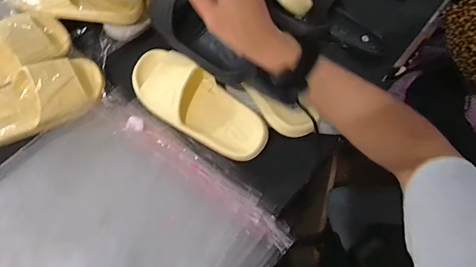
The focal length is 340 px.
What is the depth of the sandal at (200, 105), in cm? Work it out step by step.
Edge pixels: (137, 61), (260, 153)
Physical size ≈ 25.1 cm
Size in pixels = √((260 − 137)² + (153 − 61)²) = 154 px
Distance from the camera = focal length × physical size / size in pixels = 340 × 25.1 / 154 = 55.4 cm
